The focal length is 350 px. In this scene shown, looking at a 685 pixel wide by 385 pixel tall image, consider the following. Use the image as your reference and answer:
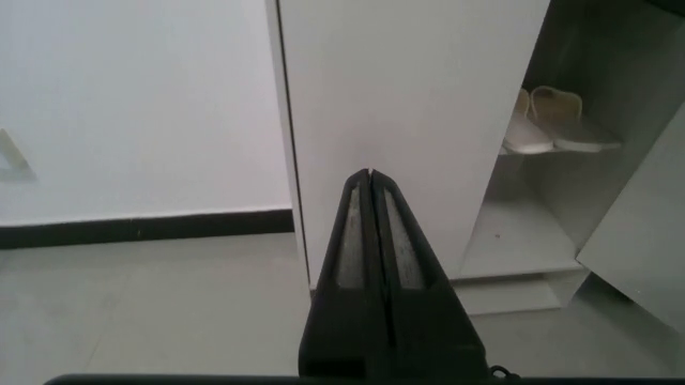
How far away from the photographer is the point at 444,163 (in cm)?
40.7

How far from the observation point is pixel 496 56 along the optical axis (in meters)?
0.329

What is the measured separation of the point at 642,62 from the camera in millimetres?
471

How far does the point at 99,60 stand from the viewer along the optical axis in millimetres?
567

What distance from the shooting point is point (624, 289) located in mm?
534

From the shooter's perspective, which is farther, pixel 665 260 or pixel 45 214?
pixel 45 214

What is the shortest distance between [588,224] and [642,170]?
0.471ft

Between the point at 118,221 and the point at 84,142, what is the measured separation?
7.72 inches

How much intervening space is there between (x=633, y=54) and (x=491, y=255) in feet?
1.167

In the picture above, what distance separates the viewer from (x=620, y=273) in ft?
1.748

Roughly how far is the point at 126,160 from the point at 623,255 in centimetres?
87.3

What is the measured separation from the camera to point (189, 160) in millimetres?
700

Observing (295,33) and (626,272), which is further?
(626,272)

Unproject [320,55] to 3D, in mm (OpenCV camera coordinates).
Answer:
(-18, -127, 315)

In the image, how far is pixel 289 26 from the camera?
0.296 m

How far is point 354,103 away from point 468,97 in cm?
11.6

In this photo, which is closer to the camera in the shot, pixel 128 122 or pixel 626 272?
pixel 626 272

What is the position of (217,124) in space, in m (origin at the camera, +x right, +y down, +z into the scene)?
(-0.229, -0.134, 0.655)

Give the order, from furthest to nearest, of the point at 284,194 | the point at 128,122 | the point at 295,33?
the point at 284,194 > the point at 128,122 > the point at 295,33

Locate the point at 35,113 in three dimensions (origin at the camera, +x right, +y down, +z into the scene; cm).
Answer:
(-53.7, -14.5, 61.6)

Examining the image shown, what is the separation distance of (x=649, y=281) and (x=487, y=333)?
260 millimetres

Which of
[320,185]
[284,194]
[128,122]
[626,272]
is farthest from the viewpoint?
[284,194]

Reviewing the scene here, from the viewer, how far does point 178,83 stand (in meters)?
0.601
